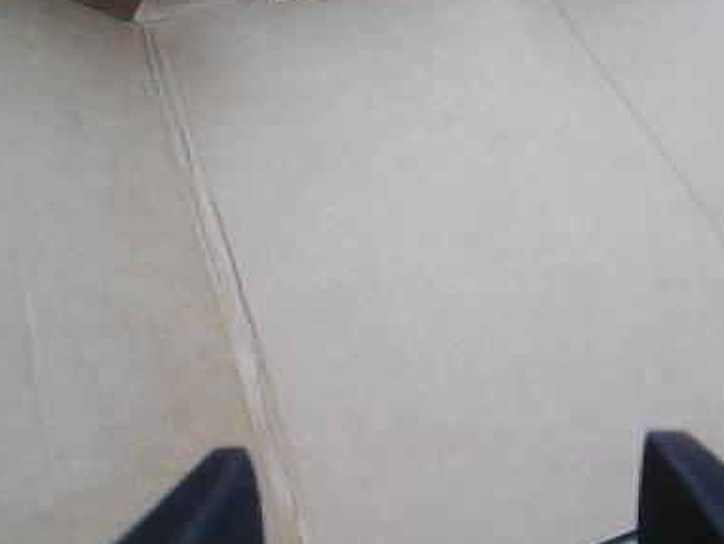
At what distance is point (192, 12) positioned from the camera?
421 millimetres

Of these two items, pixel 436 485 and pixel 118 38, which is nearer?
pixel 436 485

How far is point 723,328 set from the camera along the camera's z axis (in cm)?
31.0

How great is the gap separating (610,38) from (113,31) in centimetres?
21.3

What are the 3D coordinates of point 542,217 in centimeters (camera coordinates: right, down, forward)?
(6.7, -2.0, 34.2)

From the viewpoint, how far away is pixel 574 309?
0.316 m

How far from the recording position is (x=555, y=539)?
0.267 metres

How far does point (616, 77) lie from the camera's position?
38.9 cm

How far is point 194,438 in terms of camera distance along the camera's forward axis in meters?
0.275

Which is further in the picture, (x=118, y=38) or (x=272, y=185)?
(x=118, y=38)

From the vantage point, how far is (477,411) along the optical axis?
0.293m

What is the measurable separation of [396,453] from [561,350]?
0.215 ft

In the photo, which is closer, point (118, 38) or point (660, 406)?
point (660, 406)

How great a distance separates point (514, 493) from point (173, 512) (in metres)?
0.192

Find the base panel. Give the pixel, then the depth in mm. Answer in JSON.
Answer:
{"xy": [468, 233], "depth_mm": 338}

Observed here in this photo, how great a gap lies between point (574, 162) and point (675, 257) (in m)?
0.056

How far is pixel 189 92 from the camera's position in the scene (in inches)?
15.26

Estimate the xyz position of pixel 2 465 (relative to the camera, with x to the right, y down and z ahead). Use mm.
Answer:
(-84, 45, 231)
